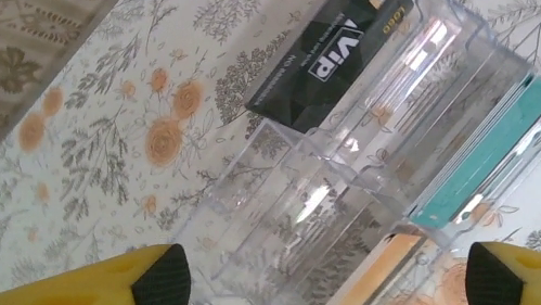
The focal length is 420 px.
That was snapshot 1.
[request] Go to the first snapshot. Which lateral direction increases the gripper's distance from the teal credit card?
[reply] left
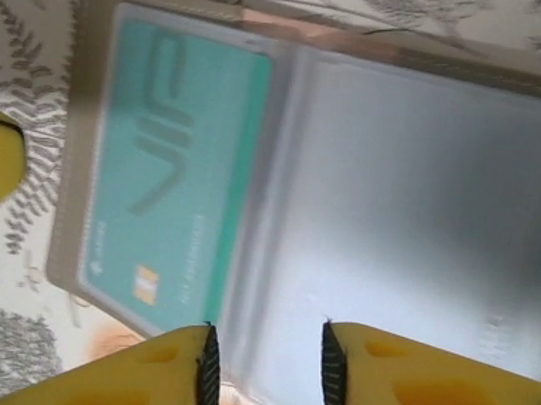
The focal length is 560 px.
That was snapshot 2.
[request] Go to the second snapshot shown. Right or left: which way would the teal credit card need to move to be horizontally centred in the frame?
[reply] right
